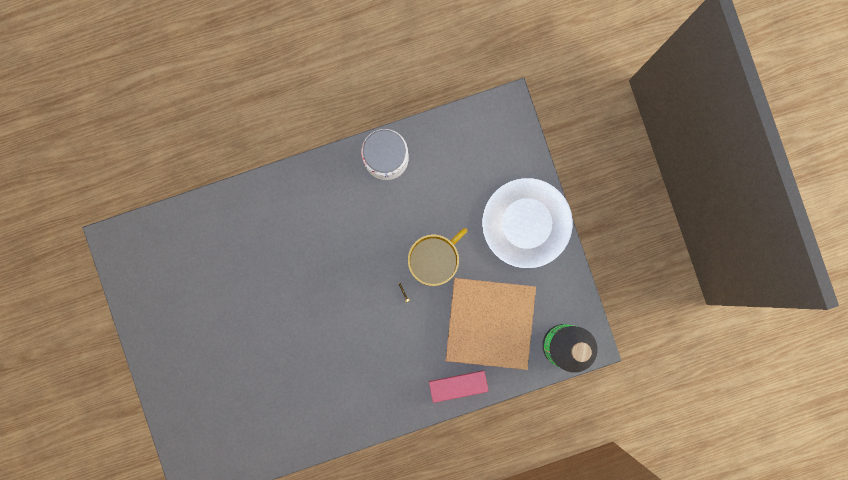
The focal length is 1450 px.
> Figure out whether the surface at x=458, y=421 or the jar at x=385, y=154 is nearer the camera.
jar at x=385, y=154
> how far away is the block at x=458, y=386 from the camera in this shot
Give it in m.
2.54
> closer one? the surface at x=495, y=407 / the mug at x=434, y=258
mug at x=434, y=258
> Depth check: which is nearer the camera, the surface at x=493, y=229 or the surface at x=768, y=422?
surface at x=493, y=229
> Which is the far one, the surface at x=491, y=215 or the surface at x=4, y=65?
surface at x=4, y=65
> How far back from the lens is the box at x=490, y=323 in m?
2.55
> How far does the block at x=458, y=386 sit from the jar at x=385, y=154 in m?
0.43
